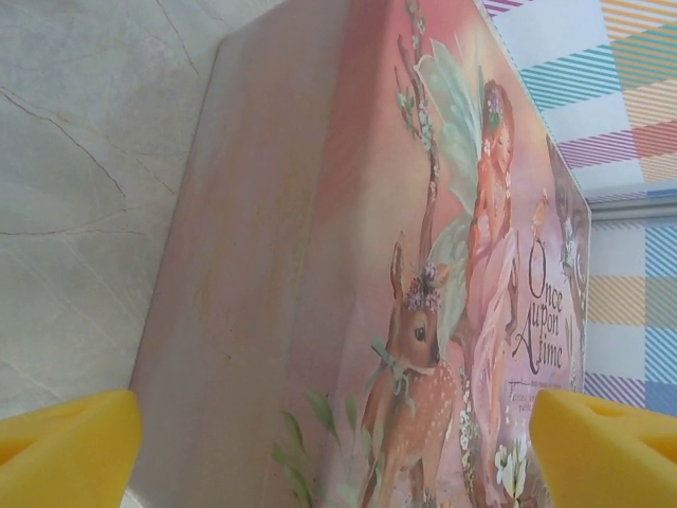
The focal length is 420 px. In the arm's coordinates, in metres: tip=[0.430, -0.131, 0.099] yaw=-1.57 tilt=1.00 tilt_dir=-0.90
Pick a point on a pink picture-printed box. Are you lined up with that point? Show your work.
Pink picture-printed box: at (367, 307)
Where the gripper would land if it went straight down: (336, 412)
Gap right in the image ≈ 0.001 m
Gap up in the image ≈ 0.024 m
Image right, in the arm's axes = (cos(yaw), sin(yaw)) = (cos(-1.57), sin(-1.57)) = (0.001, -1.000)
Image up, in the arm's axes = (-sin(yaw), cos(yaw)) = (1.000, 0.001)
Move = gap right · image right + gap up · image up = 0.001 · (0.001, -1.000) + 0.024 · (1.000, 0.001) = (0.024, -0.001) m
New position = tip + move = (0.430, -0.131) + (0.024, -0.001) = (0.454, -0.132) m
Length of the move = √(0.024² + (-0.001)²) = 0.024 m
Lined up (within 0.02 m)? 0.024 ≥ 0.02, so no
